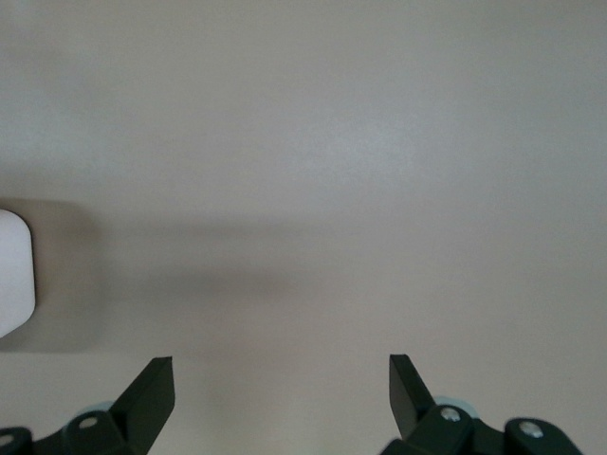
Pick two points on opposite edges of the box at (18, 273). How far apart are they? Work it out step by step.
Physical size ~ 17.0 cm
Edge pixels: (18, 216), (18, 327)
Apparent size = 327 - 216 = 111 px
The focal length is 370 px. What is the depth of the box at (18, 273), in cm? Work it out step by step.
Depth = focal length * physical size / apparent size = 370 * 17.0 / 111 = 56.7 cm
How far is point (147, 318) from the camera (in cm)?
61.4
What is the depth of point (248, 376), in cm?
62.7
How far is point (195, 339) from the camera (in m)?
0.62
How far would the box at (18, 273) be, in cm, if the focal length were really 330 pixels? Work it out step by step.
Depth = focal length * physical size / apparent size = 330 * 17.0 / 111 = 50.5 cm
